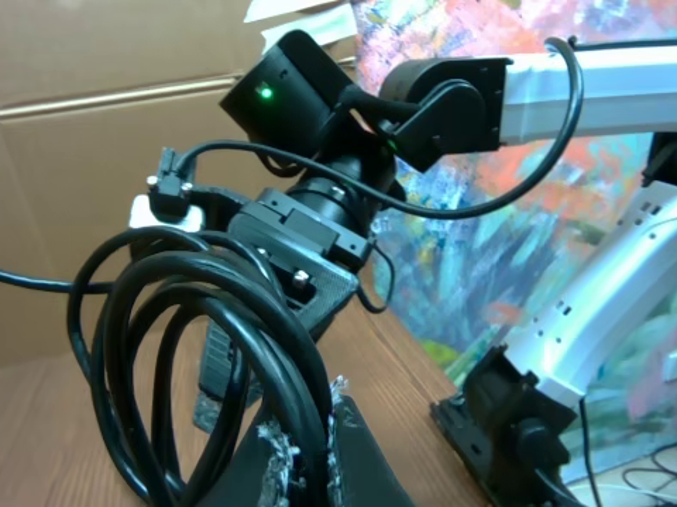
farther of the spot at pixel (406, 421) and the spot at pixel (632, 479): the spot at pixel (632, 479)
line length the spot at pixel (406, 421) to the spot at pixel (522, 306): 66.2 cm
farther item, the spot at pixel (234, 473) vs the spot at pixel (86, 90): the spot at pixel (86, 90)
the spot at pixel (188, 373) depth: 74.0 cm
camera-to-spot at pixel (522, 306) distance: 114.6 cm
